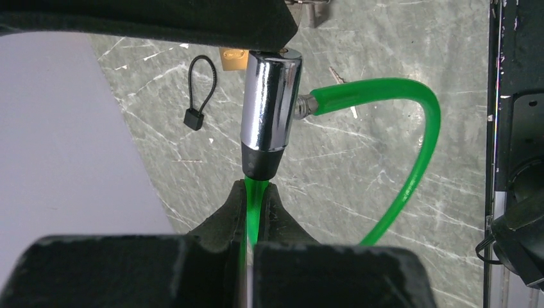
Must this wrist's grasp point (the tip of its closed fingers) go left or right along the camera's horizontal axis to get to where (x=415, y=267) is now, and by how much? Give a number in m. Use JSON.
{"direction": "right", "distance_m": 0.024}

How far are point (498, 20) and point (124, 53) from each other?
613 millimetres

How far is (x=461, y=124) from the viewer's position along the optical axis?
0.321 meters

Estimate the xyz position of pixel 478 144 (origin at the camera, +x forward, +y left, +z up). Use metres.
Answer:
(0.321, -0.243, 0.013)

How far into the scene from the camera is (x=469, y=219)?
0.362 metres

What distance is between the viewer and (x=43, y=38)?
0.549 metres

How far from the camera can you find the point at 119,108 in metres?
0.664

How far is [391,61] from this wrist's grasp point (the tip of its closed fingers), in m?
0.269

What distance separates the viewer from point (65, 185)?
0.580 m

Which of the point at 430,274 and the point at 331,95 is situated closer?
the point at 331,95

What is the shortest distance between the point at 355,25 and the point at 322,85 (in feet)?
0.277

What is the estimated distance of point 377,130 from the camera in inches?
14.71

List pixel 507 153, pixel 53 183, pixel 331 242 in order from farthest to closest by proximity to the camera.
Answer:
pixel 53 183
pixel 331 242
pixel 507 153

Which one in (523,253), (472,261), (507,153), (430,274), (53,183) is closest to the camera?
(523,253)

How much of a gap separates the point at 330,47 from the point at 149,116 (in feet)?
1.435

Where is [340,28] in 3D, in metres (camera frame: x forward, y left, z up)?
(0.343, -0.086, 0.158)

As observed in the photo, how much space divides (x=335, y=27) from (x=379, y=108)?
118 millimetres

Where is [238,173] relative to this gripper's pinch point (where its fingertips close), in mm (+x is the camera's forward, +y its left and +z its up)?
(400, 59, -18)

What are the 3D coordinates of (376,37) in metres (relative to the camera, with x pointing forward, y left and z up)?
(0.327, -0.125, 0.141)

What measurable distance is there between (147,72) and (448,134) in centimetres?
53.5

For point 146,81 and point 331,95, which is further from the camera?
point 146,81

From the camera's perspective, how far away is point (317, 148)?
432 mm

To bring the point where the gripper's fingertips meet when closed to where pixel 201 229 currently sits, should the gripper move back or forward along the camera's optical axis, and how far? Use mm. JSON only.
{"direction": "back", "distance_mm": 65}

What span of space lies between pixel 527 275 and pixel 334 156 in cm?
25.3

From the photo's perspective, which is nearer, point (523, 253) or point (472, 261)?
point (523, 253)

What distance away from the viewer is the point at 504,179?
1.039 ft

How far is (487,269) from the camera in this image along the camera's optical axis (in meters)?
0.377
